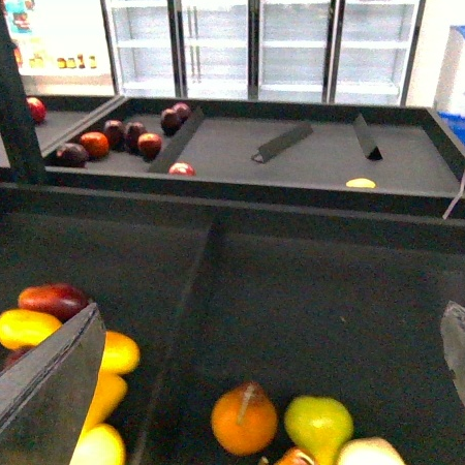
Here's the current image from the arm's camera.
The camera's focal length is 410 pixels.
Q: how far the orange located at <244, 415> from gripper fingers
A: 418 mm
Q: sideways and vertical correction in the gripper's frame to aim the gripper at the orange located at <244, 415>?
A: right: 8 mm and down: 356 mm
